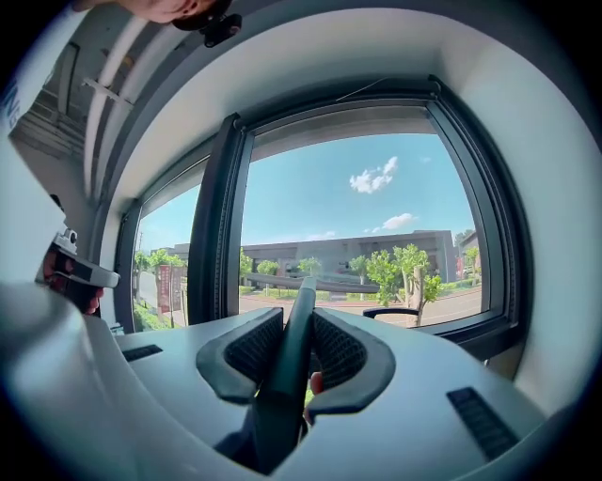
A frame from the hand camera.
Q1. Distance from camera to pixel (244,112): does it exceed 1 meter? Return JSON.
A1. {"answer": false}

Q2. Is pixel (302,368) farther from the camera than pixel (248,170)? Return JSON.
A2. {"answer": false}

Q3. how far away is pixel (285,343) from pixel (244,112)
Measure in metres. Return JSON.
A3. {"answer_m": 0.829}

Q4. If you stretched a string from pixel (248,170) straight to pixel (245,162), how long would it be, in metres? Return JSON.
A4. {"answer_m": 0.035}

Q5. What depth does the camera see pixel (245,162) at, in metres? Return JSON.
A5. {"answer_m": 0.510}

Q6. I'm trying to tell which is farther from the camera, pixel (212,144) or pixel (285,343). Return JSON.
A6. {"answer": "pixel (212,144)"}

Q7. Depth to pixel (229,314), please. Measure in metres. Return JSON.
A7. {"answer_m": 0.387}

